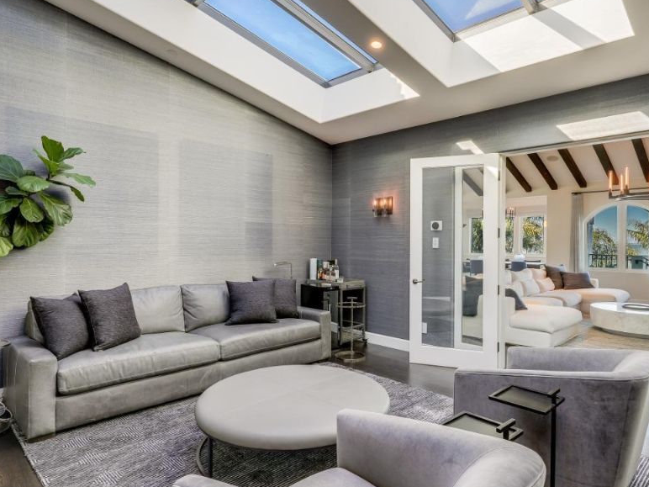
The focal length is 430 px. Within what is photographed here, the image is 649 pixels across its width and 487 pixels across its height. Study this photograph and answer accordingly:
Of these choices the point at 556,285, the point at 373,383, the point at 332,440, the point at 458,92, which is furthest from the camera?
the point at 556,285

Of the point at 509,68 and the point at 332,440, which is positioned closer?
the point at 332,440

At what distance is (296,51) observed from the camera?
15.6 ft

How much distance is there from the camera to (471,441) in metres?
1.33

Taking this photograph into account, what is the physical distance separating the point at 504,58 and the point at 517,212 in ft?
24.7

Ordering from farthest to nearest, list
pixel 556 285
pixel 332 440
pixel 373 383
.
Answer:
pixel 556 285
pixel 373 383
pixel 332 440

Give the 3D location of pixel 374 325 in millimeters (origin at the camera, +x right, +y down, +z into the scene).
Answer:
(673, 1089, 5637)

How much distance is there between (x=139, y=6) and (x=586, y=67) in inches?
151

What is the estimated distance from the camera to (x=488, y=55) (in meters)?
3.76

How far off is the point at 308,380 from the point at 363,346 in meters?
2.62

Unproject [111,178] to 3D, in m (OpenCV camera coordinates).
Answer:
(-2.01, -0.61, 4.15)

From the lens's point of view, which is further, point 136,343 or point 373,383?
point 136,343

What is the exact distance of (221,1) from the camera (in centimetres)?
409

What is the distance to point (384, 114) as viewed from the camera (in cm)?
489

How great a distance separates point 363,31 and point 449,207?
85.6 inches

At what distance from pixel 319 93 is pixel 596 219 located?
24.7ft

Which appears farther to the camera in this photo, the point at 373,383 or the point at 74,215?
the point at 74,215

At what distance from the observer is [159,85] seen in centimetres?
448

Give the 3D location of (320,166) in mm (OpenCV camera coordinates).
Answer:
(-39, -1089, 6063)

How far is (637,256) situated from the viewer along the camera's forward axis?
28.9ft

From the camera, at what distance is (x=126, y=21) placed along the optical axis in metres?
3.85

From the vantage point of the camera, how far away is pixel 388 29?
3387 mm

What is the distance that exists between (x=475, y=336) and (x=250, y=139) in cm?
344
